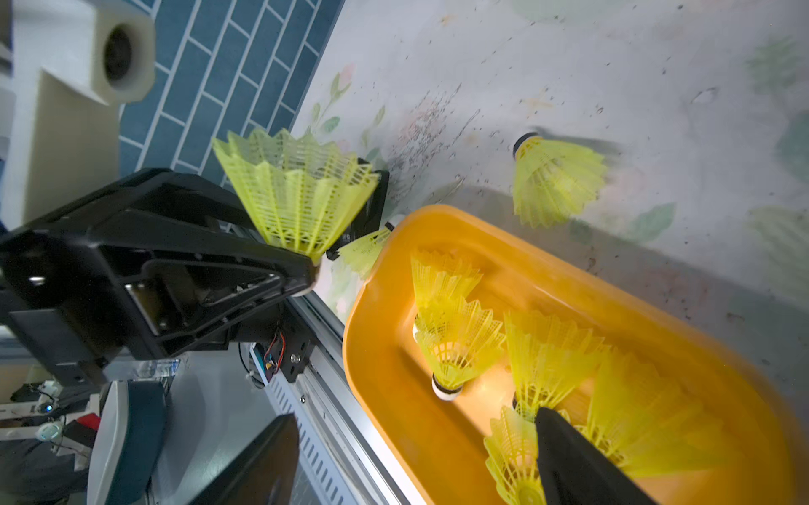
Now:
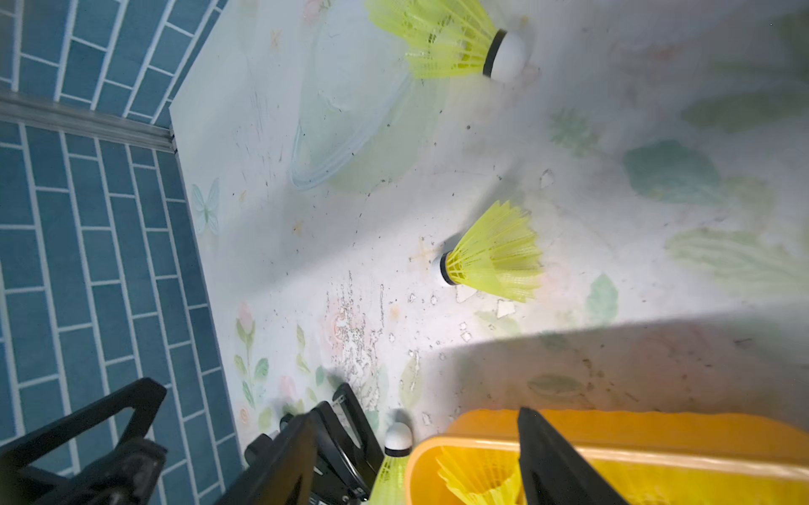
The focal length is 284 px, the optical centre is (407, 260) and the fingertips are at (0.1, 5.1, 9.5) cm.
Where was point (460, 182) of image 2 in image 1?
[624, 56]
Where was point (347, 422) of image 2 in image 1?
[369, 195]
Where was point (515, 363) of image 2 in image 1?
[533, 231]
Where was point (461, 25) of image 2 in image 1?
out of view
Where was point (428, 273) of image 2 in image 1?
[526, 122]
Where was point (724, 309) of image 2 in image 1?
[747, 286]
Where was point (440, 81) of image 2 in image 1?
out of view
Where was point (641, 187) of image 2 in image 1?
[784, 150]
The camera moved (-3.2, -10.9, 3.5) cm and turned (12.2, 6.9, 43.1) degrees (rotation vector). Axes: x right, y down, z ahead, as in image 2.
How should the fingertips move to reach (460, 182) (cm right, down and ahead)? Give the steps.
Same point in image 1: (624, 56)
Lens distortion: small
Without the rotation = (624, 56) rotated by (-12.2, -6.9, -43.1) degrees = (413, 78)
Parallax in y = 78 - 182 = -104 px
Pixels from centre = 78 - 260 = -182 px
Depth = (focal length * move down - pixels from centre * move ahead) / parallax = (284 * (-10.9) - (-182) * 3.5) / (-104) = (-3095.6 - (-637)) / (-104) = -2458.6 / (-104) = 23.6 cm
Right of the camera ~ 4.4 cm
Down from the camera ~ -6.1 cm
From the fingertips = (right, down, depth) - fingertips = (4.4, -6.1, 23.6) - (0.1, 5.1, 9.5) = (4.3, -11.2, 14.1) cm
Would the fingertips close on that exact spot? no
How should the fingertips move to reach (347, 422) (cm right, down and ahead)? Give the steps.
Same point in image 1: (369, 195)
Lens distortion: small, but non-square pixels can throw off triangulation
Depth by eye ~ 31.1 cm
Right of the camera ~ -6.6 cm
Down from the camera ~ 16.5 cm
From the fingertips = (right, down, depth) - fingertips = (-6.6, 16.5, 31.1) - (0.1, 5.1, 9.5) = (-6.7, 11.4, 21.6) cm
Would the fingertips close on that exact spot? no
